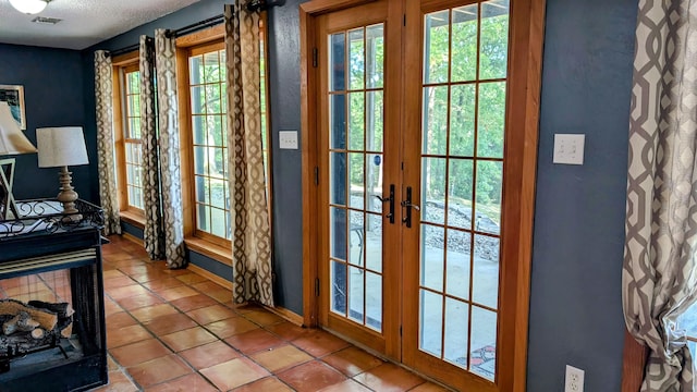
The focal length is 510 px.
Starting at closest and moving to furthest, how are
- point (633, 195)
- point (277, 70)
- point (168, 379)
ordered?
point (633, 195) → point (168, 379) → point (277, 70)

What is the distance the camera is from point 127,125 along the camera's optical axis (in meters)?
6.34

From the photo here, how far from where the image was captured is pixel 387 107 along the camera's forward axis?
2.80 meters

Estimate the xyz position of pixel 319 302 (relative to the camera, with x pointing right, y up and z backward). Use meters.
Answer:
(-0.19, -0.71, -3.45)

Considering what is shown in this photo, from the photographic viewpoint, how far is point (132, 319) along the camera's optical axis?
144 inches

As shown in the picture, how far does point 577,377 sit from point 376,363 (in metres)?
1.17

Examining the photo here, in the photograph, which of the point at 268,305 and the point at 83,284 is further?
the point at 268,305

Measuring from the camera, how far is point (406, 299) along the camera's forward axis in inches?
111

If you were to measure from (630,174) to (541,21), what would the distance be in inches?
28.0

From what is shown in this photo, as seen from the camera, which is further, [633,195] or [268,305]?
[268,305]

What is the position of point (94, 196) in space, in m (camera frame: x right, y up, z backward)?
(-3.47, -0.01, -7.02)

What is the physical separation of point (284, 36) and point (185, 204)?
7.33 feet

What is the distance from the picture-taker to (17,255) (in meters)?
2.36

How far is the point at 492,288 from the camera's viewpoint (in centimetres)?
244

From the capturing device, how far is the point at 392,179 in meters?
2.83

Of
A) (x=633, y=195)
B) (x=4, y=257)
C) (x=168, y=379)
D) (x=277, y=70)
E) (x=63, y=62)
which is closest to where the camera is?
(x=633, y=195)

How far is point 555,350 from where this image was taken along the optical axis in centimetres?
218

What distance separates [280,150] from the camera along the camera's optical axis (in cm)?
356

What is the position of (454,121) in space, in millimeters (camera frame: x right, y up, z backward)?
(511, 359, -2477)

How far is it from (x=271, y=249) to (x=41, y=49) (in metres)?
4.98

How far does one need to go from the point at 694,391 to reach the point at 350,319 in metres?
1.91

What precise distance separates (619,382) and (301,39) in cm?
251

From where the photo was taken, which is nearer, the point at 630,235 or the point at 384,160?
the point at 630,235
